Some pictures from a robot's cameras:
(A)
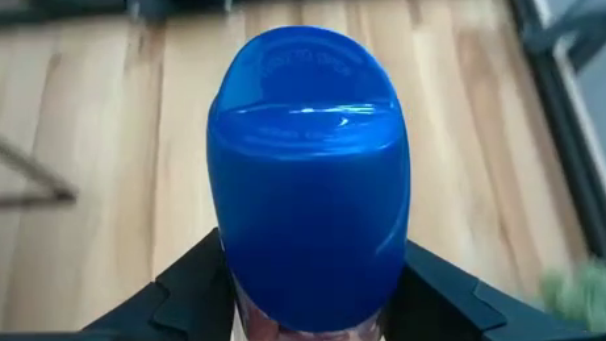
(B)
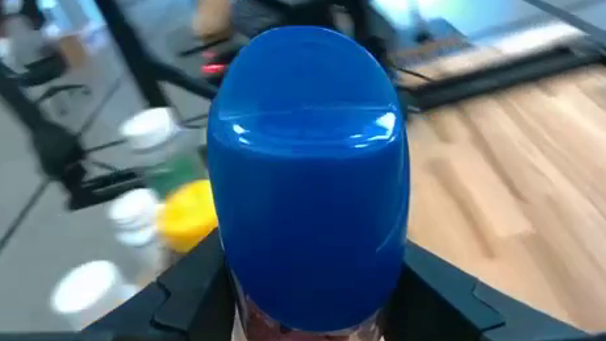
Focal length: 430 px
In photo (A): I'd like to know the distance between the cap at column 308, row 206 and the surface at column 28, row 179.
~44.9 cm.

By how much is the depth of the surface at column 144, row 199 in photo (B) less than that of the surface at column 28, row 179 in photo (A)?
5.8 cm.

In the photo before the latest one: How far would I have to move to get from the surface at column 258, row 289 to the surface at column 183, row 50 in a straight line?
~44.7 cm.

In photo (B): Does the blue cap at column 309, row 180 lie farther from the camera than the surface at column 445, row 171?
Nope.

